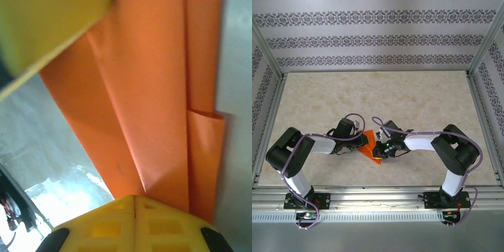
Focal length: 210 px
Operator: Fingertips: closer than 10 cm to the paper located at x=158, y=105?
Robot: Yes
